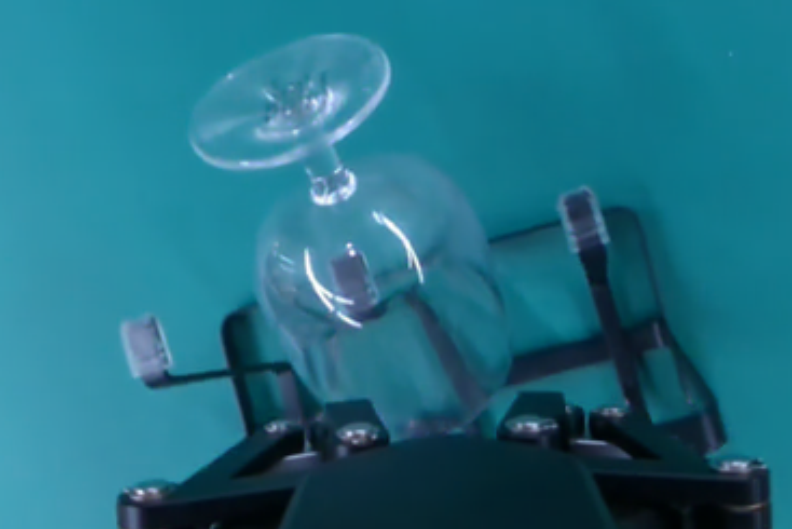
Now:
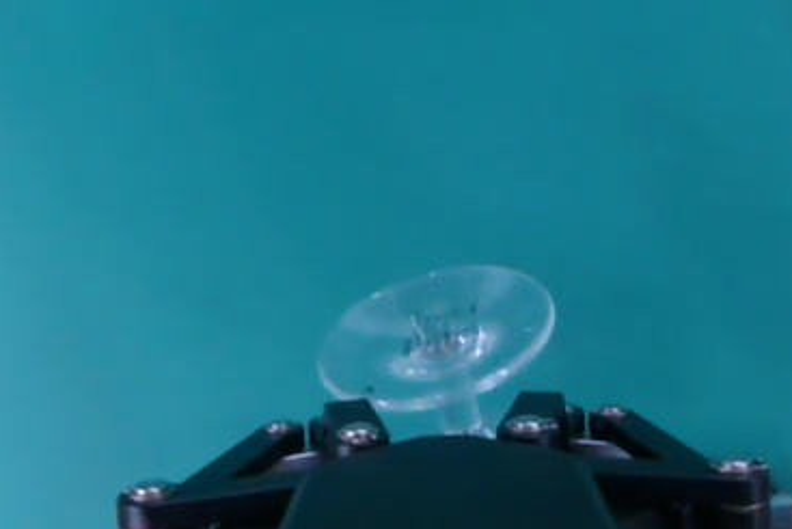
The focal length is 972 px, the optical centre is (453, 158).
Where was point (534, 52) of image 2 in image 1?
out of view
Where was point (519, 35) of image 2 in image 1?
out of view
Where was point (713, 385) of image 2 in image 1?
[593, 152]
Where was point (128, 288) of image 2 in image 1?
[71, 118]
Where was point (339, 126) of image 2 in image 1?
out of view
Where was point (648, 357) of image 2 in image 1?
[535, 133]
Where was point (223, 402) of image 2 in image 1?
[167, 209]
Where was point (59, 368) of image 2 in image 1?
[21, 193]
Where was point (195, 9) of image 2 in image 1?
out of view
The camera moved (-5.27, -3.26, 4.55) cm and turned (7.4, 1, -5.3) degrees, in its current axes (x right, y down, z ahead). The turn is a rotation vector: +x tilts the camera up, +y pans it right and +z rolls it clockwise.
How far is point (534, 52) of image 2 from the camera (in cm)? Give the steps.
Same point in image 1: out of view, so can't triangulate
Depth ≈ 42.8 cm
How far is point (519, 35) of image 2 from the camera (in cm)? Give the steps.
Same point in image 1: out of view, so can't triangulate
Depth ≈ 43.0 cm
